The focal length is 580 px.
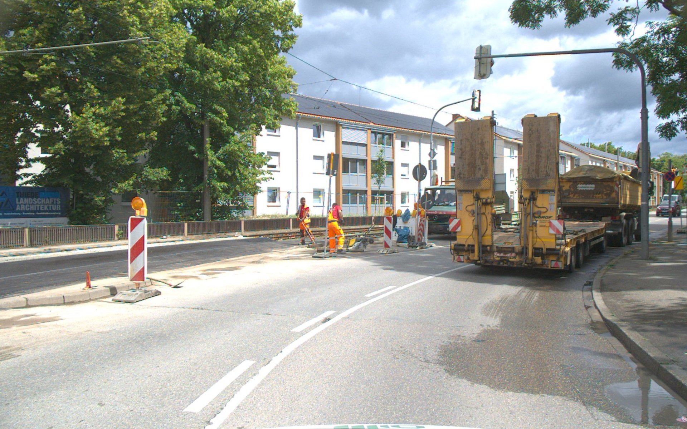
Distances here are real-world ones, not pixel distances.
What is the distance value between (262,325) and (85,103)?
758 inches

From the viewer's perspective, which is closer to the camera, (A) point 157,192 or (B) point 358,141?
(A) point 157,192

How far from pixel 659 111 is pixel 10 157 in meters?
23.1

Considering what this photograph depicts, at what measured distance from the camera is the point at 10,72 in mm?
22691

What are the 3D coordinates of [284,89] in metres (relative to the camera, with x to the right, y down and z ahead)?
(-3.77, -6.76, 33.73)

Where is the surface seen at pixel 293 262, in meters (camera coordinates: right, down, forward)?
(-1.47, 1.30, 15.28)

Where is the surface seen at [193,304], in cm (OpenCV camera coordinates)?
(-244, 139, 906)

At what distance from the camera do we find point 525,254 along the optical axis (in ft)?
41.2

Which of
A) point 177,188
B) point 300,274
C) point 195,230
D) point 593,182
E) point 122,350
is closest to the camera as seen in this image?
point 122,350

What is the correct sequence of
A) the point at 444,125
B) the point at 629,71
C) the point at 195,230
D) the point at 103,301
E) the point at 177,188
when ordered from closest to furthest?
the point at 103,301 < the point at 629,71 < the point at 195,230 < the point at 177,188 < the point at 444,125

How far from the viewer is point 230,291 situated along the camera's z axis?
10.3 metres

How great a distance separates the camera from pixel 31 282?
36.3 feet

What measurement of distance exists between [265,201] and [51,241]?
2478 cm

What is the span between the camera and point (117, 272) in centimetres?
1288

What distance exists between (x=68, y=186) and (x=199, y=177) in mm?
8143

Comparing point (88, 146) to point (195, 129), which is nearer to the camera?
point (88, 146)

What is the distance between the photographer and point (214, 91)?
3351 cm

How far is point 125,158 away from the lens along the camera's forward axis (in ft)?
81.0

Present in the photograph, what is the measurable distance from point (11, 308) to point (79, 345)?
2776 millimetres

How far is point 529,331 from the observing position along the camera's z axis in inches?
292

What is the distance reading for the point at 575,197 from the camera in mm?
22464

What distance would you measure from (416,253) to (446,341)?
39.9ft
